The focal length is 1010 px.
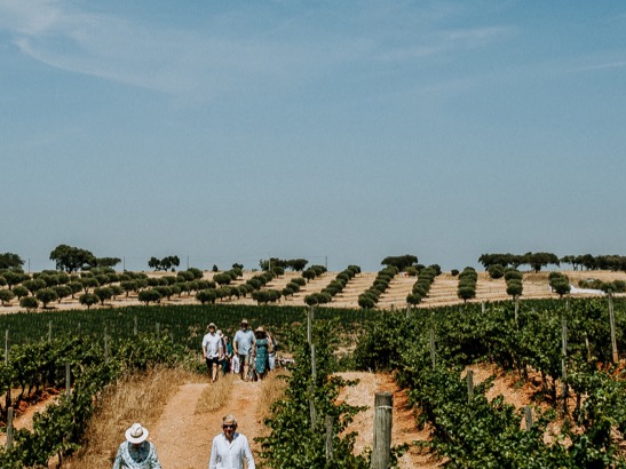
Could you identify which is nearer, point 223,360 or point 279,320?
point 223,360

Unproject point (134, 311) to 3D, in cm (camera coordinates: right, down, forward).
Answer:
(-1140, 494, 6418)

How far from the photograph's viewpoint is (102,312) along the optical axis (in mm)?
63585

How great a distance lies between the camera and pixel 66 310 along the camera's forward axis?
66.8 metres

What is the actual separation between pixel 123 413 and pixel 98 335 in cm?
2236

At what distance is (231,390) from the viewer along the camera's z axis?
27628 mm

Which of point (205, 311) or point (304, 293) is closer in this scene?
point (205, 311)

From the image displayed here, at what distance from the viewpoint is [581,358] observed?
88.8 ft

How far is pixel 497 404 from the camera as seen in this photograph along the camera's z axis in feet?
64.8

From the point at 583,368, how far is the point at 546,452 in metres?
10.0

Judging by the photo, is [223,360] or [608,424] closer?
[608,424]

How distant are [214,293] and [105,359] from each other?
46602 millimetres

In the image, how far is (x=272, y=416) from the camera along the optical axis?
71.8 feet

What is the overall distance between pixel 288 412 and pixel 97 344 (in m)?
19.3

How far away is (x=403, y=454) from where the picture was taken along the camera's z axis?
21925 mm

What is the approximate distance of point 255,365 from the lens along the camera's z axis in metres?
29.9

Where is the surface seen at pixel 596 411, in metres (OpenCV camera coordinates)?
(3.11, 1.94, 11.28)

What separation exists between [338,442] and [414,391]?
9262 mm

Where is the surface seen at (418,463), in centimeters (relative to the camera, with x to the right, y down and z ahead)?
(214, 469, 2090)

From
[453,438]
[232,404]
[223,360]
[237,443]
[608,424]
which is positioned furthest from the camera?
[223,360]

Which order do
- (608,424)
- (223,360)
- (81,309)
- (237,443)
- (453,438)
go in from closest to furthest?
(608,424) < (237,443) < (453,438) < (223,360) < (81,309)

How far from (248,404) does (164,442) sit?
4.21 meters

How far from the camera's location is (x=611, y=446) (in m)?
11.1
